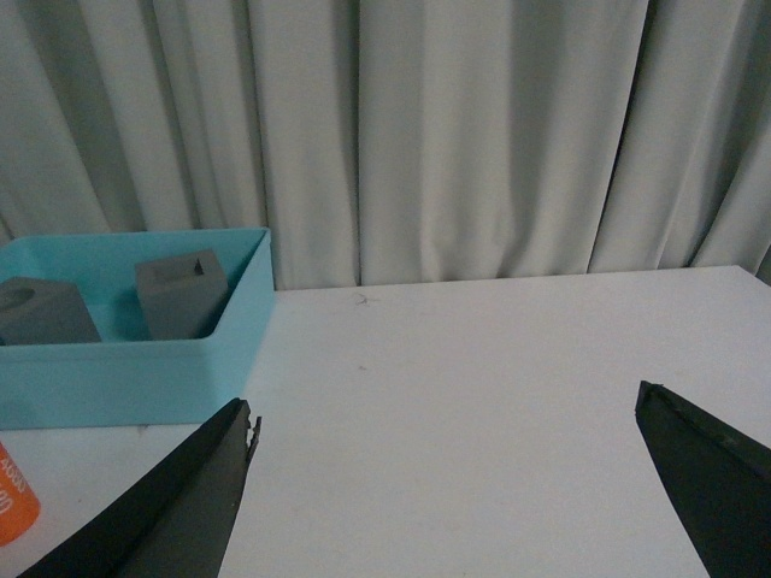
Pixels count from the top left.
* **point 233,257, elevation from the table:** 68 mm
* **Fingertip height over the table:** 268 mm
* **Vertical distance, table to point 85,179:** 170 mm
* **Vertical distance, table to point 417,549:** 0 mm
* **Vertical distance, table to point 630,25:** 313 mm
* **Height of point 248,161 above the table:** 185 mm
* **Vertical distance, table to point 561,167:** 162 mm
